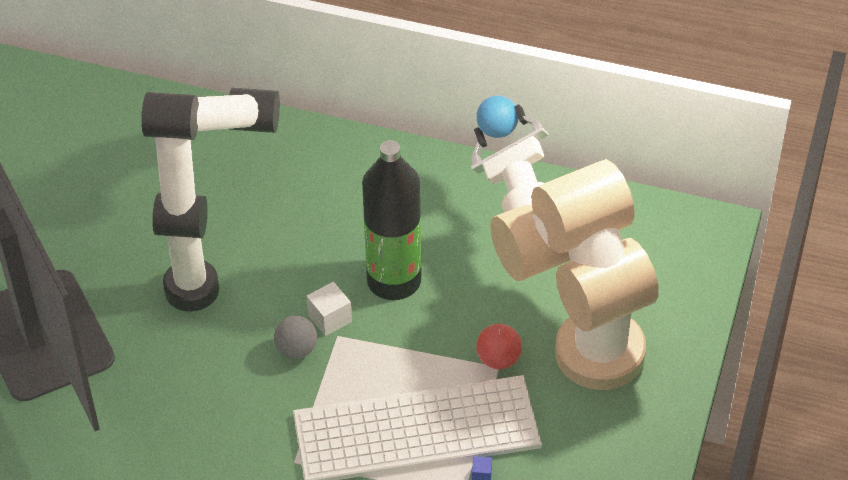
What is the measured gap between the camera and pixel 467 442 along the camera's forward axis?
2.913 metres

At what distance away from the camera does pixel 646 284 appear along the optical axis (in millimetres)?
2868

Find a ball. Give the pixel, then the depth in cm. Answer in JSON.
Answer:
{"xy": [497, 116], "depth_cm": 303.4}

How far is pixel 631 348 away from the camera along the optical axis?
3001 millimetres

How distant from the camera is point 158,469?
9.537 ft

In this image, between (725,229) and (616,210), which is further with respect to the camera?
(725,229)

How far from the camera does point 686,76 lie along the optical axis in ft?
14.594

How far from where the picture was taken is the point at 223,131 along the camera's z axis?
3.351 m

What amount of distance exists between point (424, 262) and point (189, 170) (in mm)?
454

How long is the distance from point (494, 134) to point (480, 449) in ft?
1.638

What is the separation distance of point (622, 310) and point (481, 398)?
0.866ft

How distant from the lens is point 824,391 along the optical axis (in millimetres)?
3879

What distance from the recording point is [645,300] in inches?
113.45

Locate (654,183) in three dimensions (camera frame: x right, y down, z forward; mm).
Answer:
(390, -96, 3301)

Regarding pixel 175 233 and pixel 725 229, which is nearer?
pixel 175 233

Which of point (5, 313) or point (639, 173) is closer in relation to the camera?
point (5, 313)

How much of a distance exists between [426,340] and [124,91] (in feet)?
2.502

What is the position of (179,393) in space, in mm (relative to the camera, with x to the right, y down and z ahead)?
(-376, 236, 2996)
